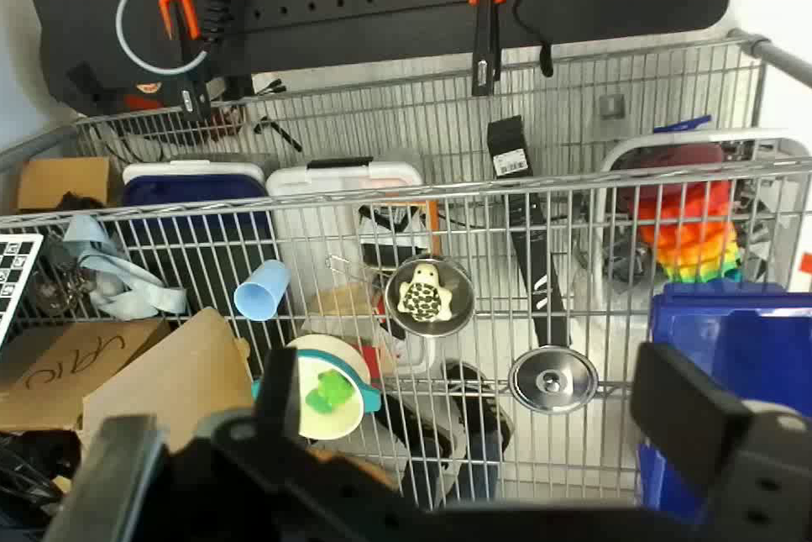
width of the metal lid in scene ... 97 millimetres
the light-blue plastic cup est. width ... 46 millimetres
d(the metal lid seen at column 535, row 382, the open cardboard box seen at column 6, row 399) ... 612 millimetres
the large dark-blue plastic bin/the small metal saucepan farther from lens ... the small metal saucepan
